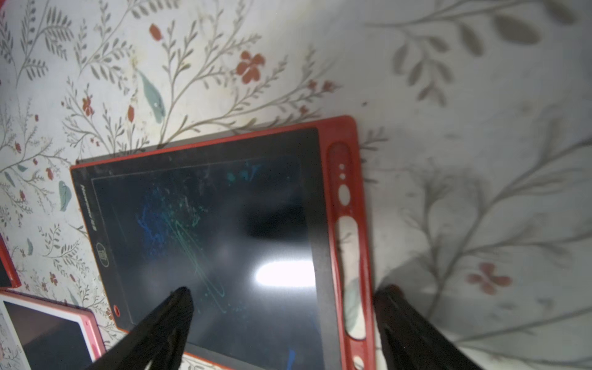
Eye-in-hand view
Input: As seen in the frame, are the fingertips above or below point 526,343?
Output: above
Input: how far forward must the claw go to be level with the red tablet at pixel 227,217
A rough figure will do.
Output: 0.03 m
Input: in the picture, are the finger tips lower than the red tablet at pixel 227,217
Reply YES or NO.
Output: YES
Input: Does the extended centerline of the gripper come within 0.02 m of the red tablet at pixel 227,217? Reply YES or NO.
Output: NO
